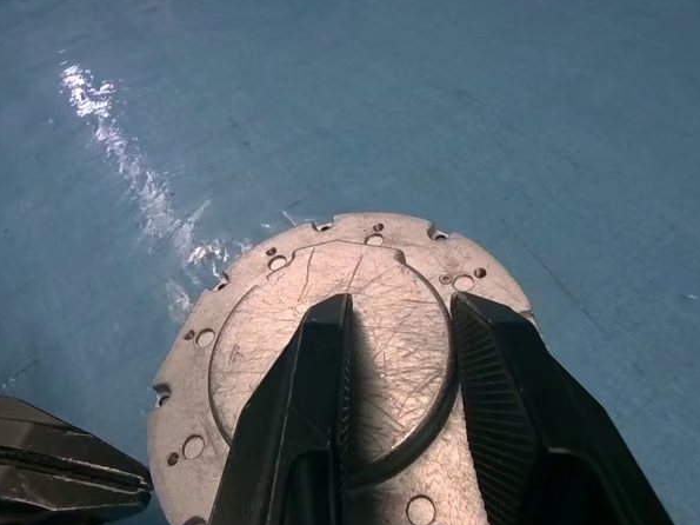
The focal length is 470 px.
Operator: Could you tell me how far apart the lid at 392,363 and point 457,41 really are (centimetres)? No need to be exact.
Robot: 23
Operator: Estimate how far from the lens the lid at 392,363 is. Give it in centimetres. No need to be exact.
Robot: 10
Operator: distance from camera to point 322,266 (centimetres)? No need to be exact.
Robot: 12
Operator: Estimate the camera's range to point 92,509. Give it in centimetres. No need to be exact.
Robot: 11
